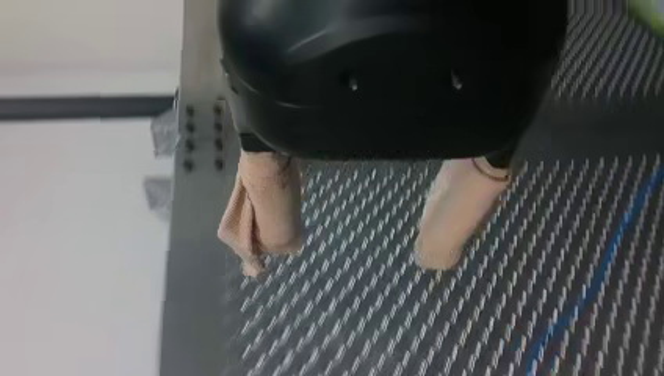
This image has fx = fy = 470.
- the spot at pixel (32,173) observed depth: 49.4 centimetres
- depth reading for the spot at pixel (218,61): 62.3 centimetres
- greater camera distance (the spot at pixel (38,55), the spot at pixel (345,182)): the spot at pixel (38,55)
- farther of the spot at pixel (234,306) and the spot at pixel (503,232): the spot at pixel (503,232)
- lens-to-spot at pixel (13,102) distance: 56.9 centimetres
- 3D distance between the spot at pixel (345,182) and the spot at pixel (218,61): 26.4 centimetres
